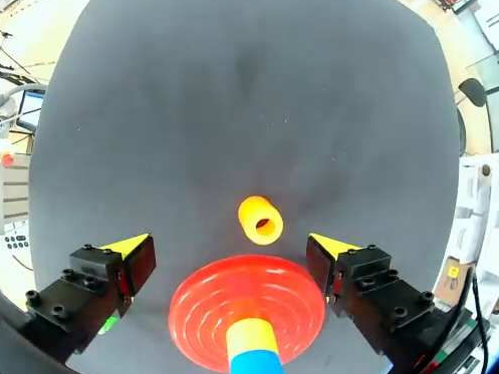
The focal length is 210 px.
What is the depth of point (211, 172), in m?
0.194
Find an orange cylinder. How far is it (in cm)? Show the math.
Location: (262, 223)
Opposite edges: (245, 233), (274, 208)
Size in the image = sqrt((274 - 245)**2 + (233 - 208)**2) = 38 px
Physical size ~ 2.7 cm
Depth = focal length * physical size / size in the image = 210 * 2.7 / 38 = 14.9 cm
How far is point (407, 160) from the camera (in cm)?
20.2
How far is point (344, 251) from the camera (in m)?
0.076
